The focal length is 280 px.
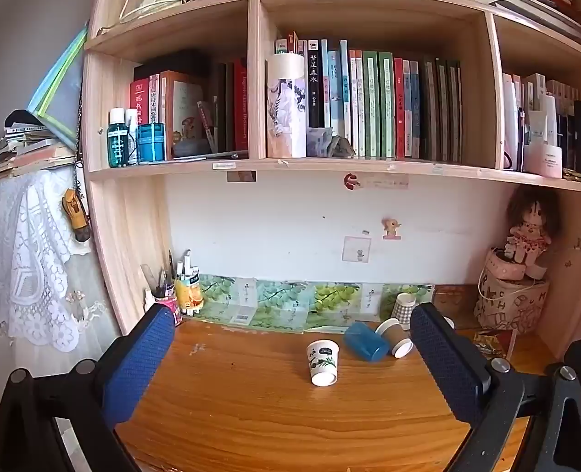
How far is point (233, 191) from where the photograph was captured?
745 millimetres

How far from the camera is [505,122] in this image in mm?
353

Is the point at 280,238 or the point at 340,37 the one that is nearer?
the point at 340,37

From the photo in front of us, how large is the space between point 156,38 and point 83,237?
1.477 ft

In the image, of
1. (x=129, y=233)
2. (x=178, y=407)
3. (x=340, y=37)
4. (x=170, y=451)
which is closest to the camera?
(x=170, y=451)

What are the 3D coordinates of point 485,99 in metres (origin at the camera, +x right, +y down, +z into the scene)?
(0.329, -0.225, 0.349)

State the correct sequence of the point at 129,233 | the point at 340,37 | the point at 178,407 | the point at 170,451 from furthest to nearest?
the point at 129,233 > the point at 340,37 > the point at 178,407 > the point at 170,451

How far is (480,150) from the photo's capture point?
0.397m

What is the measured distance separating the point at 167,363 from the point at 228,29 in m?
0.751

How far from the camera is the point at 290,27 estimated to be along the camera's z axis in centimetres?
45.5

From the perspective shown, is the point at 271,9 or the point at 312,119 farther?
the point at 312,119

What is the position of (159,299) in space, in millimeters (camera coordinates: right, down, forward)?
(-353, 174, 689)

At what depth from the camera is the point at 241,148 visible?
54.7cm

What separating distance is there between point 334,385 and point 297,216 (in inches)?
16.87

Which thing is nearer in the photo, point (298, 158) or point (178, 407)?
point (298, 158)

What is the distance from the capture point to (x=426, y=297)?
741mm

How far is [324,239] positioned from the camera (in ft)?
2.443

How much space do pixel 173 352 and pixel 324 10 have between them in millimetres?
814

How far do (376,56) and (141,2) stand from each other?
52.7 centimetres

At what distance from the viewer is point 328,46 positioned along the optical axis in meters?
0.455

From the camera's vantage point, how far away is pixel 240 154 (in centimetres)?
44.7

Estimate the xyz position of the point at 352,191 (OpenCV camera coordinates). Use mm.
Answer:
(157, -111, 694)

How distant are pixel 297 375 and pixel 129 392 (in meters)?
0.568
